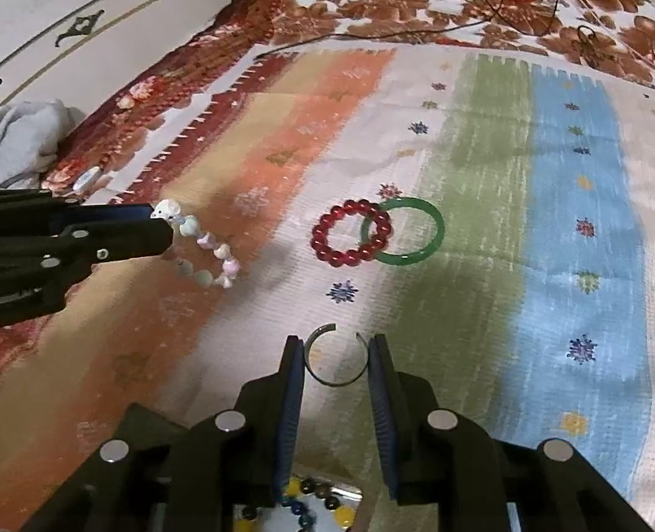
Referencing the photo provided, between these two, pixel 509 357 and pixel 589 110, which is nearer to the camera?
pixel 509 357

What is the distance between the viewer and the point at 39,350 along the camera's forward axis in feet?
1.00

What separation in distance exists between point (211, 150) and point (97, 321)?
0.27m

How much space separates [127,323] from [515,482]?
1.091 ft

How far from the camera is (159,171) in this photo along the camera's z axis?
47.2 centimetres

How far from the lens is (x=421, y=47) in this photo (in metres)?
0.56

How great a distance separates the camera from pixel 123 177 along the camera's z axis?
18.90 inches

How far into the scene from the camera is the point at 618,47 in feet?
1.59

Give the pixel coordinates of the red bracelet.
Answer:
(352, 233)

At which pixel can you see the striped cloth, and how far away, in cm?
(575, 241), 27.9 cm

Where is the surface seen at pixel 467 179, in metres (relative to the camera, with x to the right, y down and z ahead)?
(0.137, -0.084, 0.350)

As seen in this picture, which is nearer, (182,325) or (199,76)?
(182,325)

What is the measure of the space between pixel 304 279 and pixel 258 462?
244 millimetres

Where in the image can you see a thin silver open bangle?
[323, 371]

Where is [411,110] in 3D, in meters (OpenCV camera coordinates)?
(0.104, -0.195, 0.442)

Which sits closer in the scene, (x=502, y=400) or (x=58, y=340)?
(x=502, y=400)

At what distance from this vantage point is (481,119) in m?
0.41

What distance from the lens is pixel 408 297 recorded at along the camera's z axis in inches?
11.20

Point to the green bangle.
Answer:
(422, 234)

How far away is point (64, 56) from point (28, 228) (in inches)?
31.47

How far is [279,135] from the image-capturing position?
45.8cm
